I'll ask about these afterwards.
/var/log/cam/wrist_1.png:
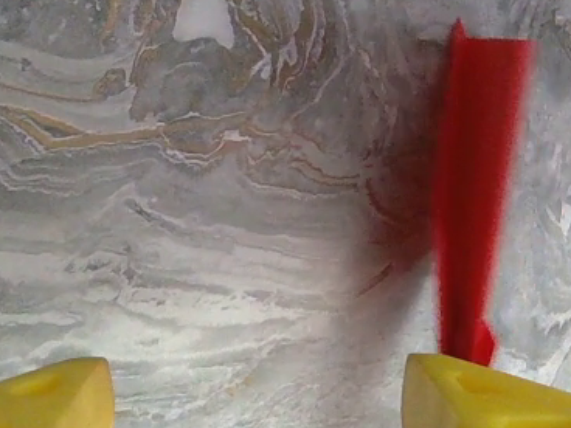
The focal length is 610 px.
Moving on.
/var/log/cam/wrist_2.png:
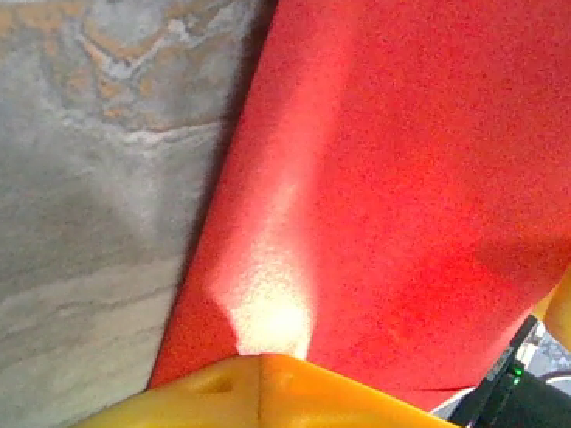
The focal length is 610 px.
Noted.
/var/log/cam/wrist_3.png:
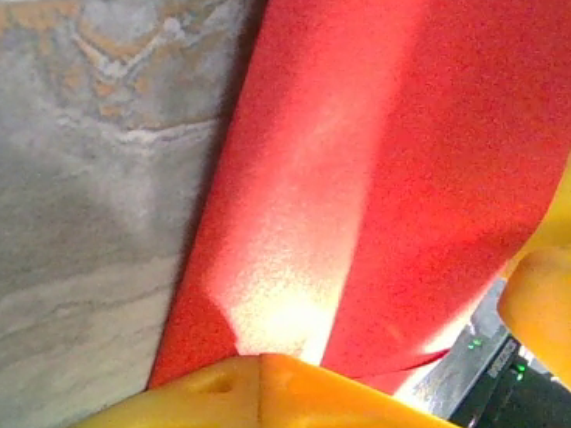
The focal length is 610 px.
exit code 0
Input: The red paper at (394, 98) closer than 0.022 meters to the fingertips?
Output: No.
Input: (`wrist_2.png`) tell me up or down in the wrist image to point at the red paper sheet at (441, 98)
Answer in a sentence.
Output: Camera frame says up.
